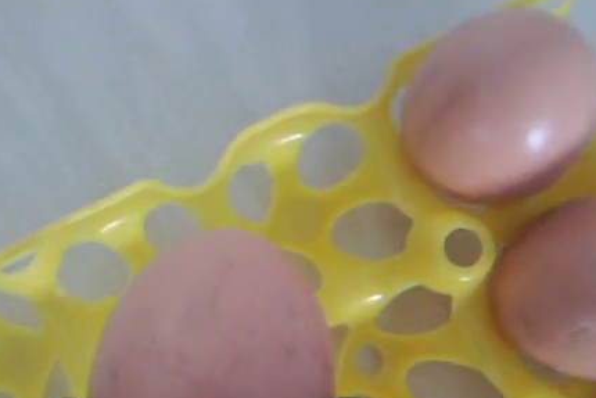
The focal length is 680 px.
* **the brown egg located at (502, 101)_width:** 0.041 m
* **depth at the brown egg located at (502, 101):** 0.151 m
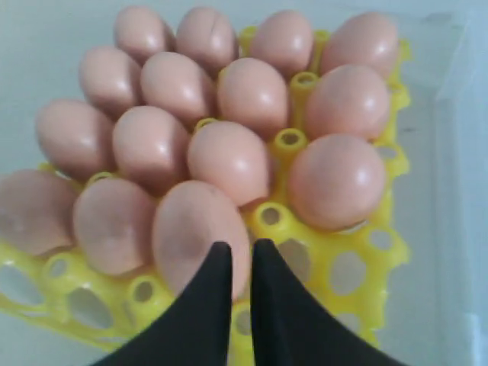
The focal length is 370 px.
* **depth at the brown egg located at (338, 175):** 0.162 m
